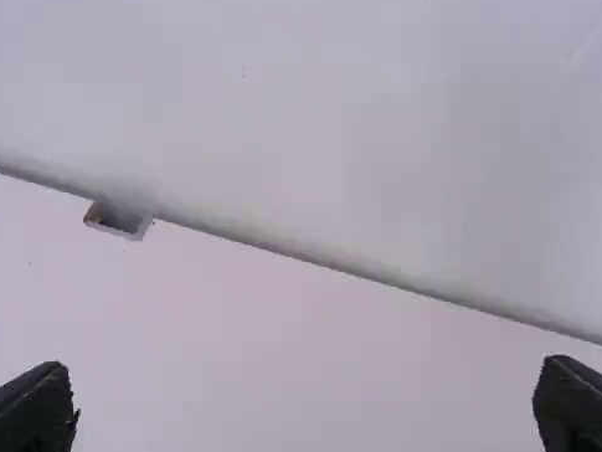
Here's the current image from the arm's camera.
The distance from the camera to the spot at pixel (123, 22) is 14.2 in.
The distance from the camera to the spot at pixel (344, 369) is 17.7 in.
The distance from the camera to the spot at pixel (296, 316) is 18.6 in.
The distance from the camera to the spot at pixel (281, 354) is 17.7 in.
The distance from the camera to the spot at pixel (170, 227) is 20.0 in.
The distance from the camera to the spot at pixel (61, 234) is 19.0 in.
